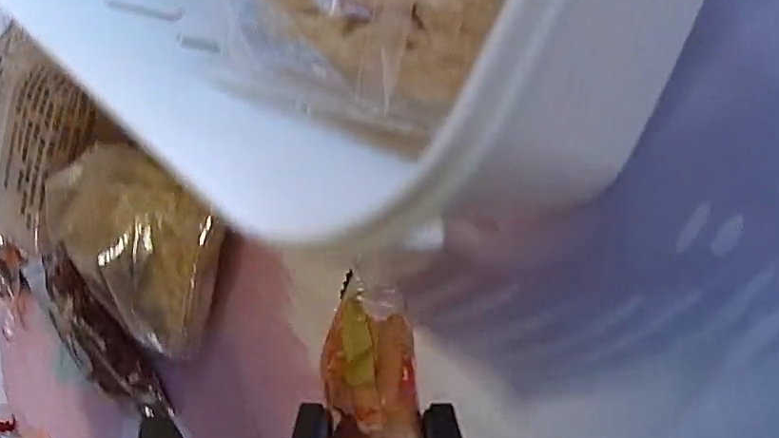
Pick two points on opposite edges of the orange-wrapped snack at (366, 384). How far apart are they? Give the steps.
Actual span ≈ 2.0 cm
Opposite edges: (323, 388), (415, 380)
Span in pixels = √((415 − 323)² + (388 − 380)²) = 92 px
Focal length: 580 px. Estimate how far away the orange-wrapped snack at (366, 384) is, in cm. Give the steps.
Distance from the camera = focal length × actual span ÷ span in pixels = 580 × 2.0 ÷ 92 = 12.6 cm
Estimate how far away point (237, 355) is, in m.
0.20
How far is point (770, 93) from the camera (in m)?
0.10
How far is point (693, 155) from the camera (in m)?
0.11
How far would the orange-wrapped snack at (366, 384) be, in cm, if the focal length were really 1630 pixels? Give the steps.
Distance from the camera = focal length × actual span ÷ span in pixels = 1630 × 2.0 ÷ 92 = 35.4 cm
